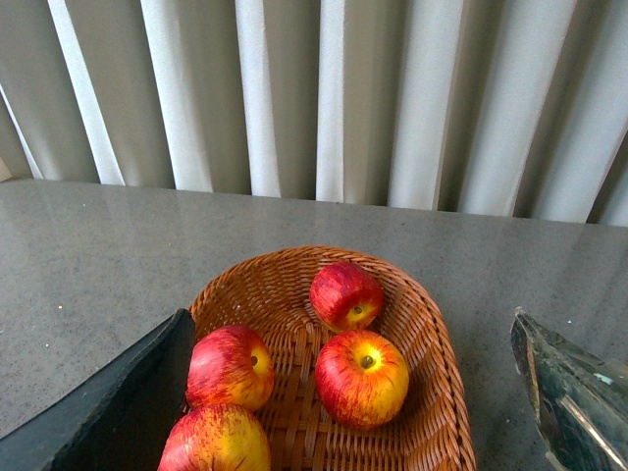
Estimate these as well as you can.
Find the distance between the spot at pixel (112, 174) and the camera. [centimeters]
74.3 cm.
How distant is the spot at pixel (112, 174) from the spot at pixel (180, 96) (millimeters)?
236 mm.
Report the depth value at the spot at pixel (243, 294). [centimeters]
41.6 cm.
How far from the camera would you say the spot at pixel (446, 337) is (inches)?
12.7 in.
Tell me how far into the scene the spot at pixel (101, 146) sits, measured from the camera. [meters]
0.703 m.
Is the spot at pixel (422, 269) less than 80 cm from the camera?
Yes.
